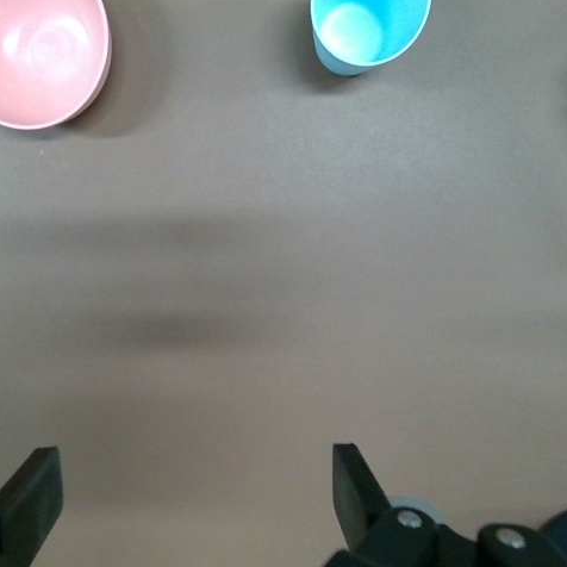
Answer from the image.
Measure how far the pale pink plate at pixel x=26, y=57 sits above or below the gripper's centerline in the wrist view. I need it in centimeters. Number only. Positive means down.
-22.7
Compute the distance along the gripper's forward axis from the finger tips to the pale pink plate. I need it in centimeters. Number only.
26.2
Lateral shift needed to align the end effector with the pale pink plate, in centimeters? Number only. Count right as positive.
-16.2
